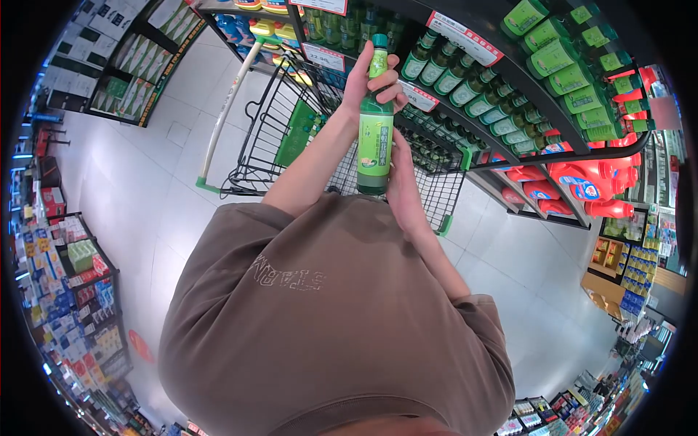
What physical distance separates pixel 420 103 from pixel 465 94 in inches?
6.08

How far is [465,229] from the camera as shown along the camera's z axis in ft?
4.875

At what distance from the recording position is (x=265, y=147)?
2.233 ft

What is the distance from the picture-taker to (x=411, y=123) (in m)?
0.798

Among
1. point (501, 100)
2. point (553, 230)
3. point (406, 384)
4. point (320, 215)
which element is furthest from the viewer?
point (553, 230)

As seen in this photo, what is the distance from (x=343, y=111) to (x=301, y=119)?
536mm

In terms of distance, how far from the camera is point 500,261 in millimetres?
1484

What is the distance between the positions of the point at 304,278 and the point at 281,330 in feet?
0.218

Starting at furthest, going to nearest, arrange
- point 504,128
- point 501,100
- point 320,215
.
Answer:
point 504,128
point 501,100
point 320,215

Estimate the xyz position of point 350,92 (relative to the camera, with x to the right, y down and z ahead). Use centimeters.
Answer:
(-0.1, -17.7, 29.0)

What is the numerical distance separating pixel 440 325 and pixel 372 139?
0.257m

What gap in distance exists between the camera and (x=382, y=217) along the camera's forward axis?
0.408 m

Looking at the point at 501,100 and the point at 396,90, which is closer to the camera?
the point at 396,90

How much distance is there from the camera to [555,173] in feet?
1.949

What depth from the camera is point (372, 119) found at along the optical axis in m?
0.287

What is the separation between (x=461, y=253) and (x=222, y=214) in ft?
5.213

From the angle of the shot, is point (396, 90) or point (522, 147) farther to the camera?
point (522, 147)

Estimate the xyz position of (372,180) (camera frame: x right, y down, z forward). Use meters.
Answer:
(0.031, -0.052, 0.329)

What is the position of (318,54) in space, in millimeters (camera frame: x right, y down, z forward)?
(-97, -482, 537)

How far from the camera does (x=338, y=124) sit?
1.059 feet

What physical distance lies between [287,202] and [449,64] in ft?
1.581

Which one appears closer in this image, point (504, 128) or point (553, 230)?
point (504, 128)

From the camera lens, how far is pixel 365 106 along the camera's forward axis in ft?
0.941
